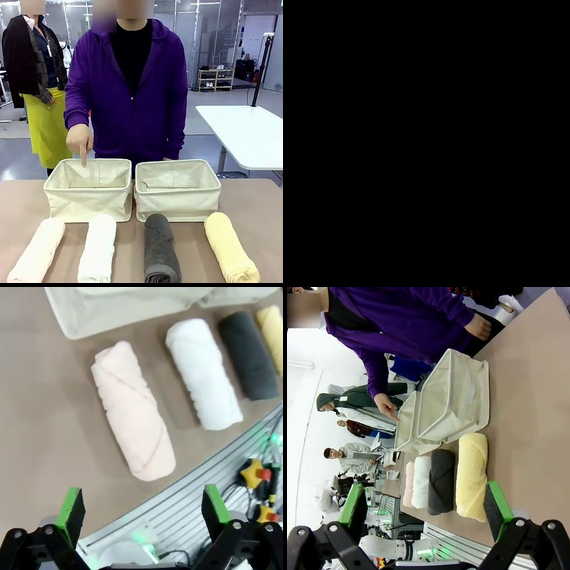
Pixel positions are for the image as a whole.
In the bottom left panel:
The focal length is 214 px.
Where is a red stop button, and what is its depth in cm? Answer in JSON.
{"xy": [255, 473], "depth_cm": 63.6}
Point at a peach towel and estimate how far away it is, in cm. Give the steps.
Location: (132, 410)
Edges: (107, 349), (158, 478)
Apparent size = √((158 - 107)² + (478 - 349)²) = 139 px
Real size ≈ 21.0 cm
Depth = focal length × real size / apparent size = 214 × 21.0 / 139 = 32.3 cm
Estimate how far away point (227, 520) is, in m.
0.10
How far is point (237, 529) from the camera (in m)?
0.09
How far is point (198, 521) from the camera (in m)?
0.63
